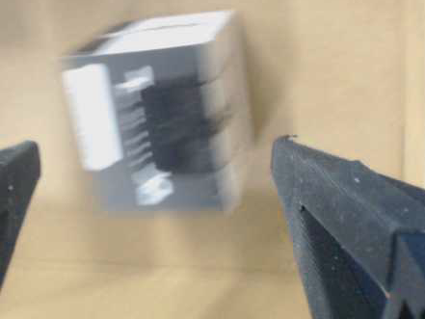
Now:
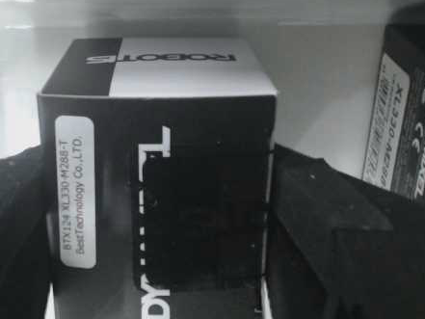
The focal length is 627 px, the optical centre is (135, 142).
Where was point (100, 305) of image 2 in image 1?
out of view
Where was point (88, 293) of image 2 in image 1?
out of view
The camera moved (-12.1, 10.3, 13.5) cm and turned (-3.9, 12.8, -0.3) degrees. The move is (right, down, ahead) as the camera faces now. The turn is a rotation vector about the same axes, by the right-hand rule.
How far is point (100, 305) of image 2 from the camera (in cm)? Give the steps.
Same point in image 1: out of view, so can't triangulate
Depth ≈ 13.9 cm
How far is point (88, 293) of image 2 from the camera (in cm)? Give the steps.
Same point in image 1: out of view, so can't triangulate
Depth ≈ 13.8 cm
